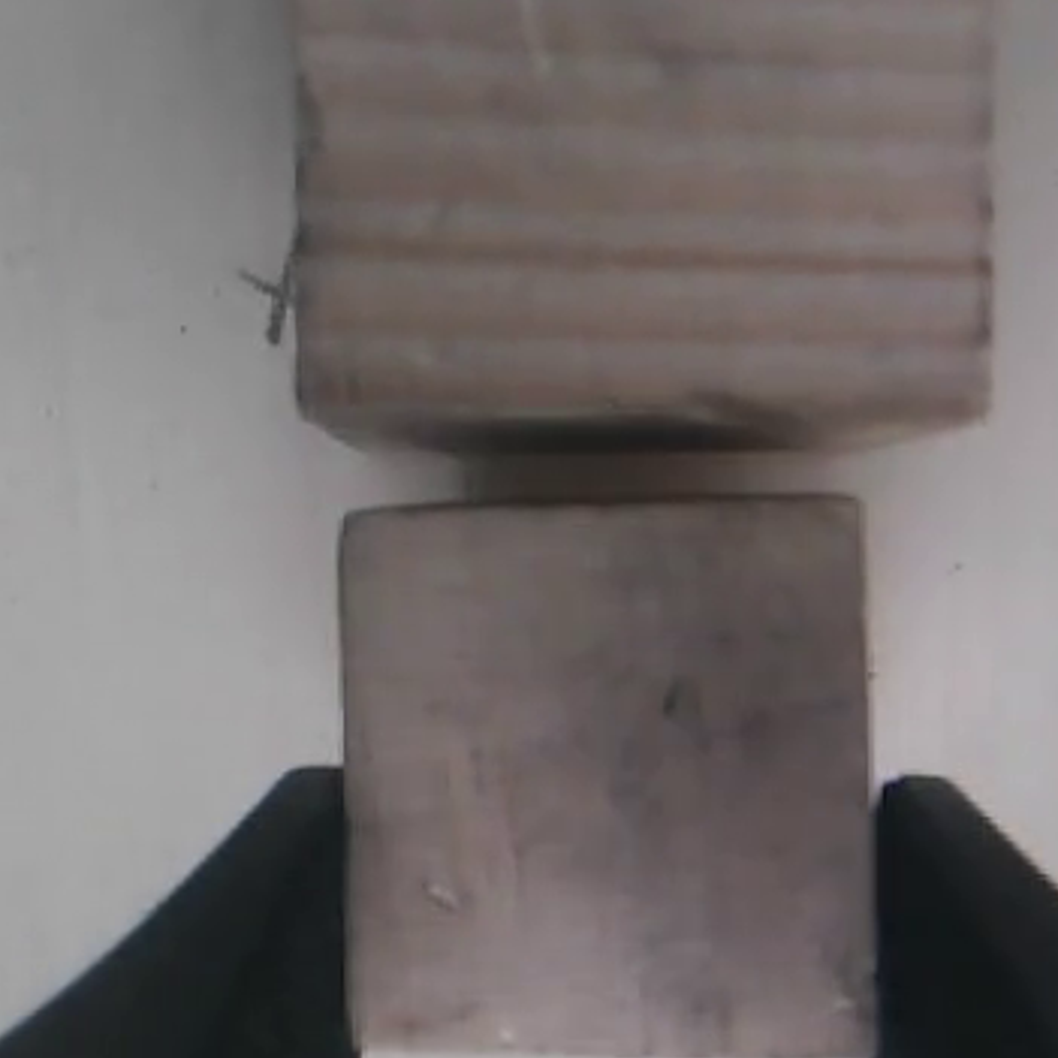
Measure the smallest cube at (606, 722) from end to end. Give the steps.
True size ≈ 3.9 cm
Edge pixels: (601, 505), (614, 1053)
Size in the image = √((614 - 601)² + (1053 - 505)²) = 548 px
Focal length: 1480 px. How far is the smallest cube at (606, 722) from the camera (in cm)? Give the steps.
Depth = focal length · true size / size in the image = 1480 · 3.9 / 548 = 10.5 cm
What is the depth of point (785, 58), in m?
0.107
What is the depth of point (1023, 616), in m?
0.156
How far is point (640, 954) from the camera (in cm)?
10.8
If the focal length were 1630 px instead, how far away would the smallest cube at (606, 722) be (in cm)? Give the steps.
Depth = focal length · true size / size in the image = 1630 · 3.9 / 548 = 11.6 cm
